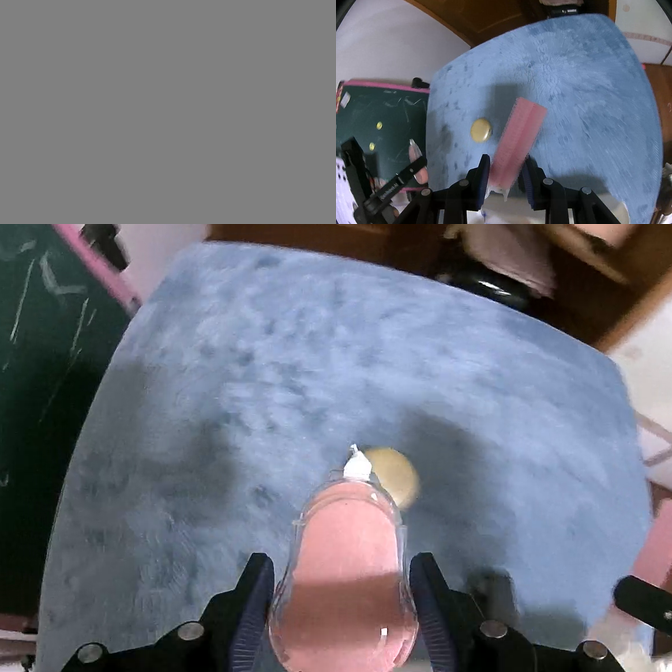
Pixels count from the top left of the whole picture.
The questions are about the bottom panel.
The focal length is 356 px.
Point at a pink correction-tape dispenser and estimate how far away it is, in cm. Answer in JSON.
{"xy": [347, 577], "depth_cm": 9.6}
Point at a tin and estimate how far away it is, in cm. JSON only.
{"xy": [399, 473], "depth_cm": 27.3}
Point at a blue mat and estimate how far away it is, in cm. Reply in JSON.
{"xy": [280, 364], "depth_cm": 30.3}
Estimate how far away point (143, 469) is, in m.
0.254
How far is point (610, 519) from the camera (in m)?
0.311
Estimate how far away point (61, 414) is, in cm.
34.2
